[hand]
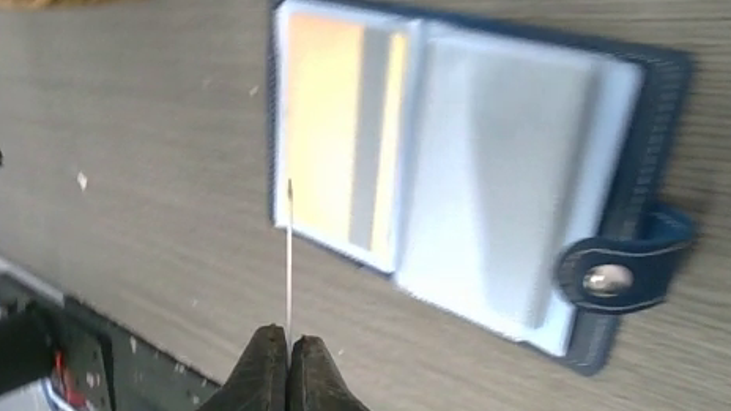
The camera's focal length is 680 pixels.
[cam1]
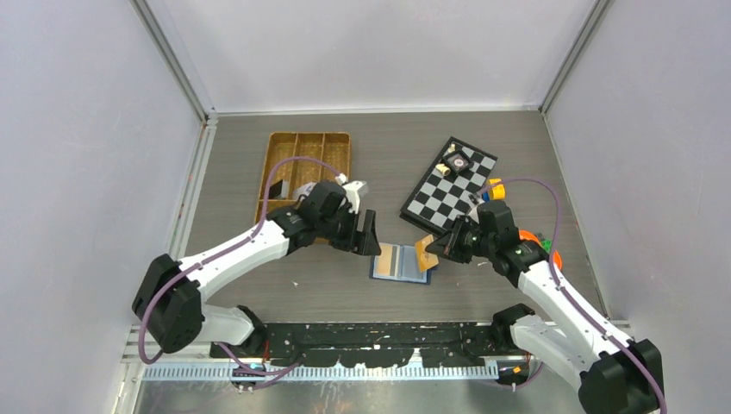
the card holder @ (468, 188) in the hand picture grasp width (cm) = 10
